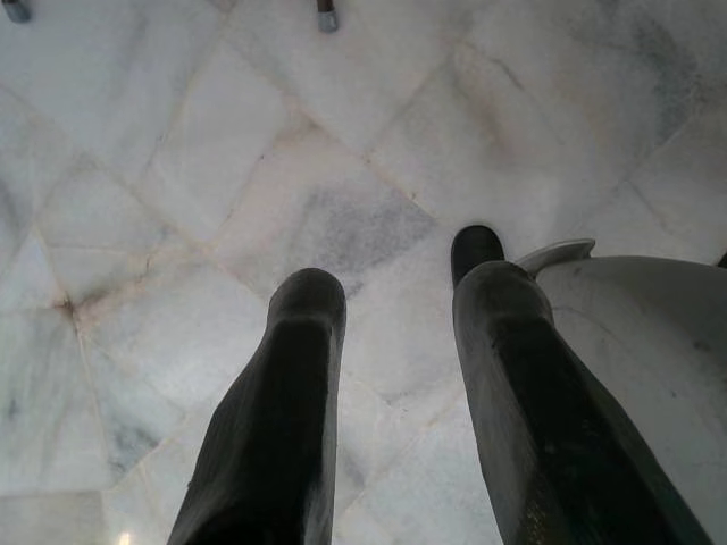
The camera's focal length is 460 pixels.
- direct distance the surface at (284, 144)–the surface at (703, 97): 515 mm.
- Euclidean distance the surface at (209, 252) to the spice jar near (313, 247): Can't see any spice jar.
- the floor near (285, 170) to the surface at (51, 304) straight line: 414 mm.
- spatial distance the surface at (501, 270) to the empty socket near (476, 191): No empty socket visible.
